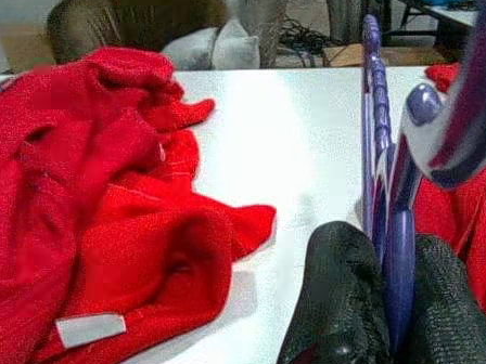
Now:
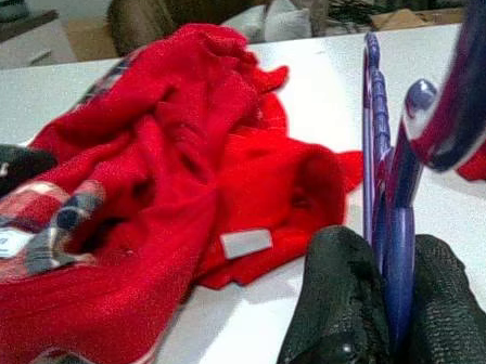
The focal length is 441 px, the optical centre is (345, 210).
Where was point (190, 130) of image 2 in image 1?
[54, 181]
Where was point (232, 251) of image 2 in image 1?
[75, 339]
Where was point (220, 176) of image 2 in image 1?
[82, 239]
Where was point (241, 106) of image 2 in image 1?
[130, 150]
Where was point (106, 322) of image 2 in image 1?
out of view
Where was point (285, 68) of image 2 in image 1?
[212, 102]
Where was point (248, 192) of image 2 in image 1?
[109, 262]
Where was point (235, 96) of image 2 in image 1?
[126, 138]
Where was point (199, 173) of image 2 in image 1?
[56, 236]
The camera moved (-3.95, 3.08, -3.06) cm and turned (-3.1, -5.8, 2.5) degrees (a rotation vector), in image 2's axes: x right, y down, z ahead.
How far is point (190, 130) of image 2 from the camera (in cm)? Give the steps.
Same point in image 1: (54, 181)
Lens distortion: small
Without the rotation = (54, 181) rotated by (3.1, 5.8, -2.5) degrees = (112, 170)
Shift in x = 112 − 190 = -78 px
Pixels from centre = 112 − 345 = -233 px
Depth = (focal length × move right − pixels from centre × move ahead) ÷ shift = (441 × (-3.95) − (-233) × (-3.06)) ÷ (-78) = (-1741.95 − 712.98) ÷ (-78) = -2454.93 ÷ (-78) = 31.5 cm
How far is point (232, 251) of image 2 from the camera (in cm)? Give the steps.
Same point in image 1: (75, 339)
Lens distortion: small
Without the rotation = (75, 339) rotated by (3.1, 5.8, -2.5) degrees = (141, 317)
Shift in x = 141 − 232 = -91 px
Pixels from centre = 141 − 345 = -204 px
Depth = (focal length × move right − pixels from centre × move ahead) ÷ shift = (441 × (-3.95) − (-204) × (-3.06)) ÷ (-91) = (-1741.95 − 624.24) ÷ (-91) = -2366.19 ÷ (-91) = 26.0 cm
